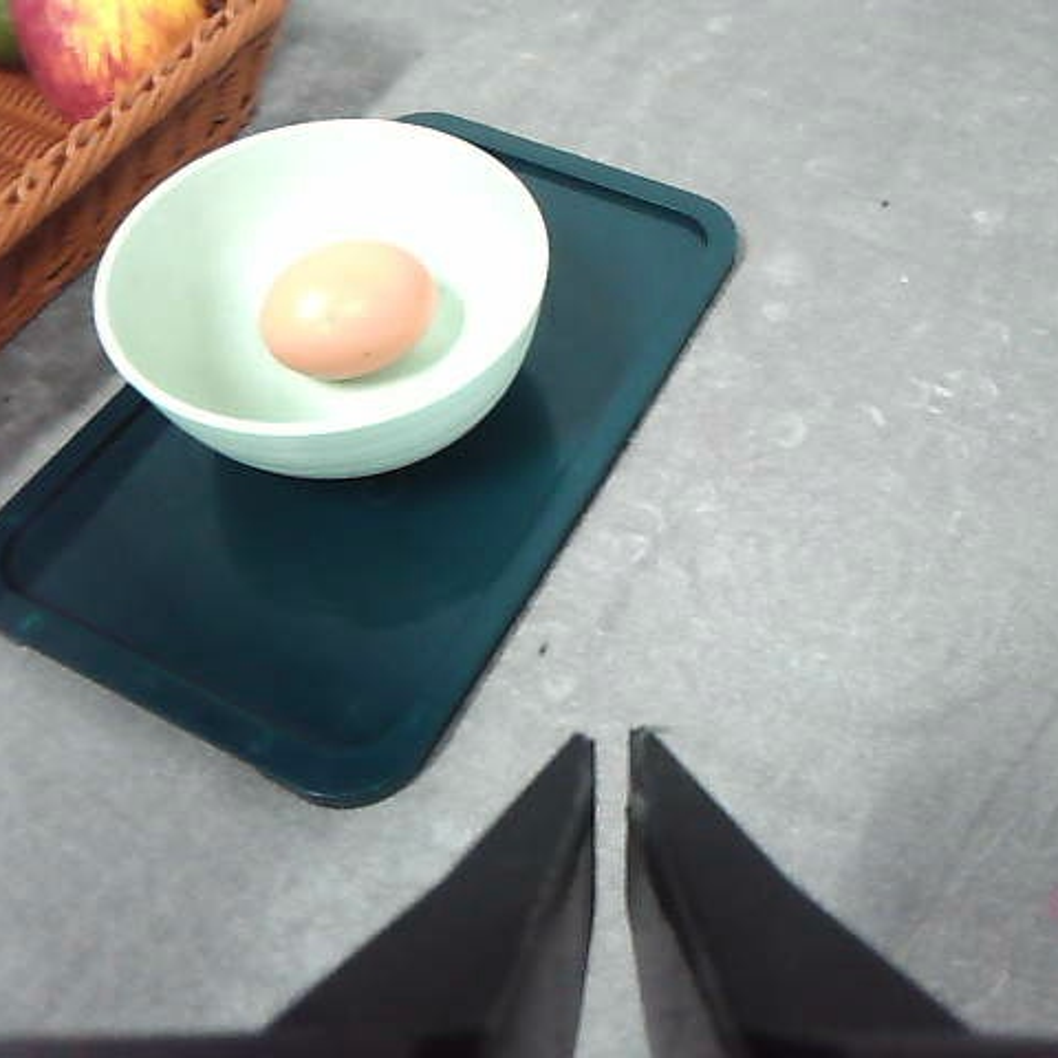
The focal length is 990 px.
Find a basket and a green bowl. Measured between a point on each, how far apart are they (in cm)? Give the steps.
Basket: at (9, 197), depth ≈ 31.7 cm
Green bowl: at (197, 254), depth ≈ 32.5 cm
Difference in the image plane ≈ 5.9 cm
Depth difference = 32.5 - 31.7 = 0.8 cm
Total distance = sqrt(difference in the image plane^2 + depth difference^2) = sqrt(5.9^2 + 0.8^2) = 6.0 cm
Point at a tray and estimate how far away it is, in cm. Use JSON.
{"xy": [314, 627], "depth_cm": 30.1}
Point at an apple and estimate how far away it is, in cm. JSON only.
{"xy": [84, 45], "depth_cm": 36.1}
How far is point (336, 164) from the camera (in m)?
0.339
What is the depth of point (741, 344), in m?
0.368
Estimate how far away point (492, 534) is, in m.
0.319
